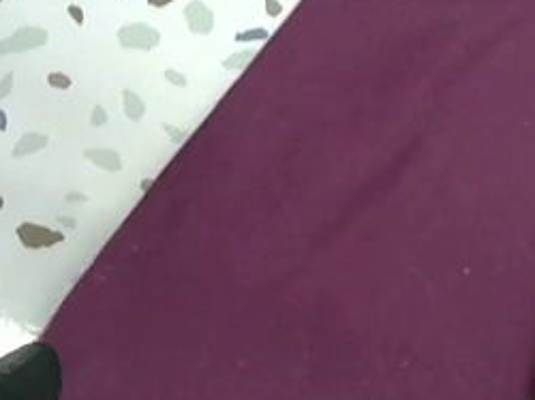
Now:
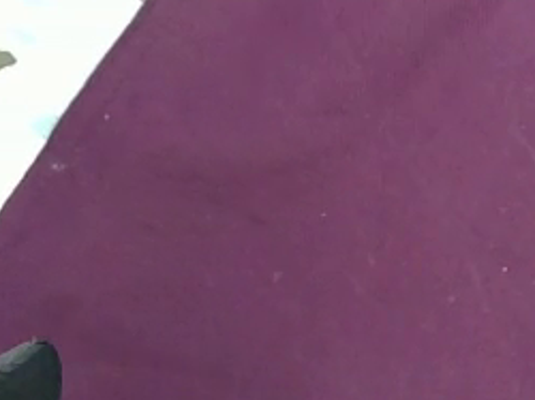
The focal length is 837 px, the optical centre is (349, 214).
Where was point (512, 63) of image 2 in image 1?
[407, 225]
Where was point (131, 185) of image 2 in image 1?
[140, 318]
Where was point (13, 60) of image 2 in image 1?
[62, 237]
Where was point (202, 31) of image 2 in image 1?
[188, 213]
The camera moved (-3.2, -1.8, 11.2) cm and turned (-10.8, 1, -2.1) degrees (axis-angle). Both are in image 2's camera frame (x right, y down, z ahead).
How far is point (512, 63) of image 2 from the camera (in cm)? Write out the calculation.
In image 1: (407, 225)
Lens distortion: small
Corrected for the turn = (407, 225) rotated by (10.8, -1, 2.1) degrees = (396, 68)
Disparity in x = 396 − 512 = -116 px
Pixels from centre = 396 − 349 = 47 px
Depth = (focal length × move right − pixels from centre × move ahead) / disparity = (837 × (-3.2) − 47 × 11.2) / (-116) = (-2678.4 − 526.4) / (-116) = -3204.8 / (-116) = 27.6 cm
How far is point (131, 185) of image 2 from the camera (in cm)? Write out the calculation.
In image 1: (140, 318)
Lens distortion: small
Corrected for the turn = (140, 318) rotated by (10.8, -1, 2.1) degrees = (125, 152)
Disparity in y = 152 − 185 = -33 px
Pixels from centre = 152 − 214 = -62 px
Depth = (focal length × move down − pixels from centre × move ahead) / disparity = (837 × (-1.8) − (-62) × 11.2) / (-33) = (-1506.6 − (-694.4)) / (-33) = -812.2 / (-33) = 24.6 cm
